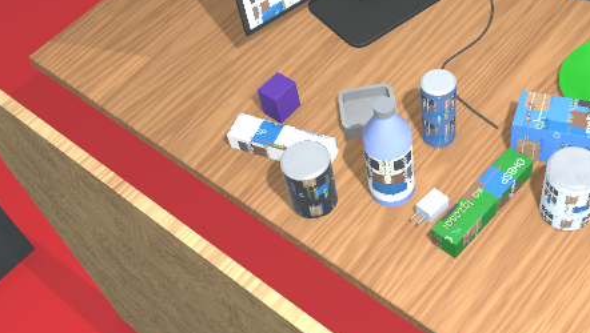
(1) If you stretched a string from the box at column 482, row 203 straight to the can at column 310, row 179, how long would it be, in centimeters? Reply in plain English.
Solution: The distance separating the box at column 482, row 203 and the can at column 310, row 179 is roughly 25.2 centimeters.
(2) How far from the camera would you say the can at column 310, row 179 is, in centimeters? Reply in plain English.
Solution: From the lens, the can at column 310, row 179 is about 111.6 centimeters away.
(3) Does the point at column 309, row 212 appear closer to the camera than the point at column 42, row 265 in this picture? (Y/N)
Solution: Y.
